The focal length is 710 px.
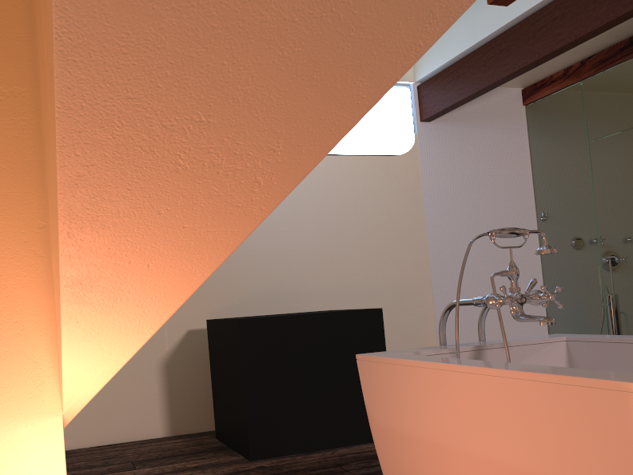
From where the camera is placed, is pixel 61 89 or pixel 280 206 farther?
pixel 280 206

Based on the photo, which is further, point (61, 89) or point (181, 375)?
point (181, 375)

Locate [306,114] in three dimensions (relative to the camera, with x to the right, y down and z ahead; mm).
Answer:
(-15, -177, 1040)

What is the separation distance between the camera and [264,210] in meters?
1.20

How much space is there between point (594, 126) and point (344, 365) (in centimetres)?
282

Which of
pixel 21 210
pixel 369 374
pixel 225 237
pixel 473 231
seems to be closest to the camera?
pixel 225 237

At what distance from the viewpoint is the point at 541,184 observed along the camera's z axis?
19.4 ft

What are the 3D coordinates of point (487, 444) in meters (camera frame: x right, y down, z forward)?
(0.39, 0.47, 1.60)

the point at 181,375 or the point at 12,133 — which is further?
the point at 181,375

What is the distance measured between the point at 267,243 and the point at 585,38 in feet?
7.96

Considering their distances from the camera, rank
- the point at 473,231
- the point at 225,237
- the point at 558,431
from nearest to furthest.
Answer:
the point at 225,237 → the point at 558,431 → the point at 473,231

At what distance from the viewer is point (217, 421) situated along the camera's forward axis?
4.42 metres

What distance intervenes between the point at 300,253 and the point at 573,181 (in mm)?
2230

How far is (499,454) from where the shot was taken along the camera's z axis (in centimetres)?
156

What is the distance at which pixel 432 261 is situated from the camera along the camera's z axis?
557 centimetres

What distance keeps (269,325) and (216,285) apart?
3.77ft

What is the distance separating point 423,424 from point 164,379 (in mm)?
3174

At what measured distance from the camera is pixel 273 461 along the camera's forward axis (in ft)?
12.2

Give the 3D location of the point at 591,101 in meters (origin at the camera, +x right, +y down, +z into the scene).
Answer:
(2.06, -1.02, 5.40)

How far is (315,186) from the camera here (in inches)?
208

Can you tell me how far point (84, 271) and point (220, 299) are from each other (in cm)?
373

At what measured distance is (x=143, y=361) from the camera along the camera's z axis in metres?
4.68

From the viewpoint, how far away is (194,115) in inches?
38.9
